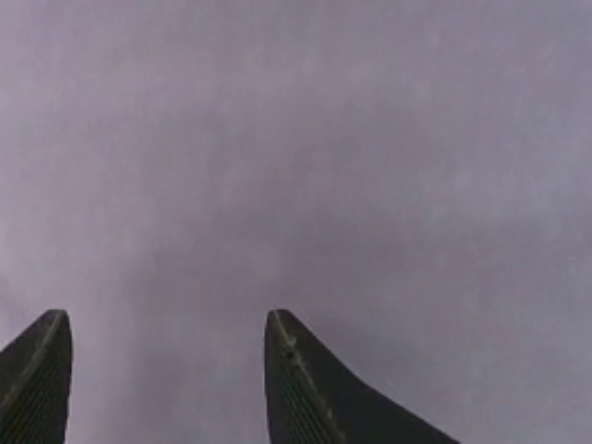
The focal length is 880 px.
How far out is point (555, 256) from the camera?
6.71 inches

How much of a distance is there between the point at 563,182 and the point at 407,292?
35 millimetres

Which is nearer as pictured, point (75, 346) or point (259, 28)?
point (259, 28)

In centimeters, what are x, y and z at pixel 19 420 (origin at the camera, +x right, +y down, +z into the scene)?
(-3.1, 2.2, 9.6)

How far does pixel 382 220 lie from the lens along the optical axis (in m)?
0.17

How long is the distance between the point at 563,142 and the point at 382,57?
1.39 inches

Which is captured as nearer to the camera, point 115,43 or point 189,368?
point 115,43

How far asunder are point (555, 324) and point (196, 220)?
2.81 inches

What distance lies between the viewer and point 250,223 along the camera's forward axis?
0.575 ft

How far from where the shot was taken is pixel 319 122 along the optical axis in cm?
16.7

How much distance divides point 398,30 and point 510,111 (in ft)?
0.08

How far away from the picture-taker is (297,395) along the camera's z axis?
0.11m

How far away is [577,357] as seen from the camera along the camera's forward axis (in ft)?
0.58

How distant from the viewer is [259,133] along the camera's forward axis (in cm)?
16.9

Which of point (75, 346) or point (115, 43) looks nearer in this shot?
point (115, 43)

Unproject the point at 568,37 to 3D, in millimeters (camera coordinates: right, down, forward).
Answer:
(46, -32, 157)

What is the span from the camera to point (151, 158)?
17.3 cm

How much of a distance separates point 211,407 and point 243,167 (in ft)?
0.18

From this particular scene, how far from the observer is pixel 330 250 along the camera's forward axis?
17.5cm

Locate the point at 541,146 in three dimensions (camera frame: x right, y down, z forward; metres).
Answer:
(0.043, -0.013, 0.164)

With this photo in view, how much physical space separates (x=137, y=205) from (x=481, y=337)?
7.2 centimetres
